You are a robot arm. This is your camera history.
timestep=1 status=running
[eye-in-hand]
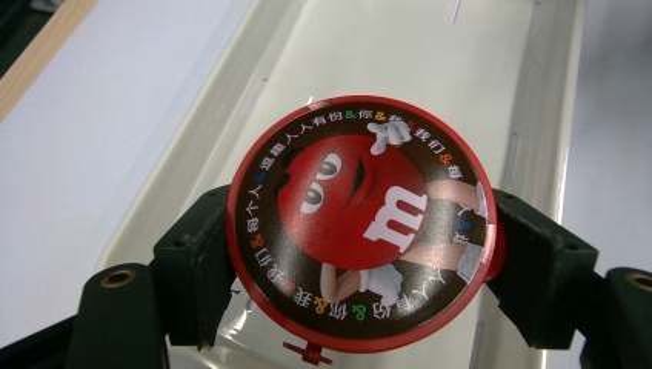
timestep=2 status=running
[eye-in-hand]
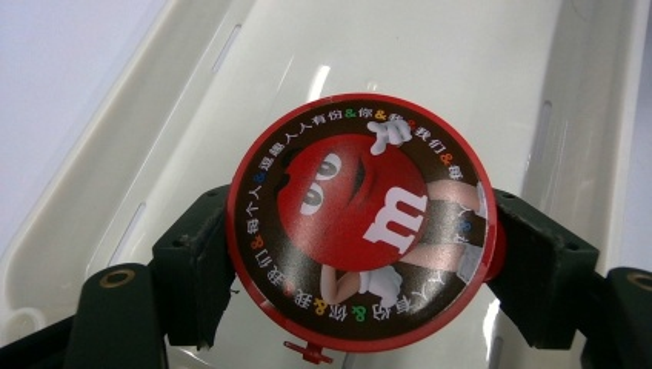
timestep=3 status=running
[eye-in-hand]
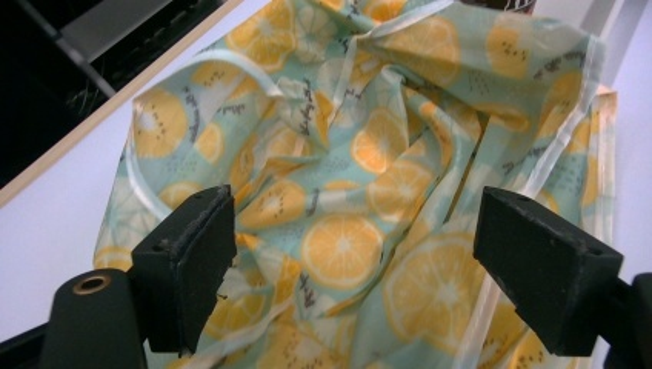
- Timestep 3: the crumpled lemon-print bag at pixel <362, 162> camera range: 24.3 centimeters
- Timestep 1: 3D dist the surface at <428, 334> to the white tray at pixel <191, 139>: 19.0 centimeters
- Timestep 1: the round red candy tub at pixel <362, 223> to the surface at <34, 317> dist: 25.4 centimeters
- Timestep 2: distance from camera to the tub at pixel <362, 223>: 7.2 centimeters
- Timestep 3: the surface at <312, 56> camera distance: 23.0 centimeters
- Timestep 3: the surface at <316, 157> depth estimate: 23.0 centimeters
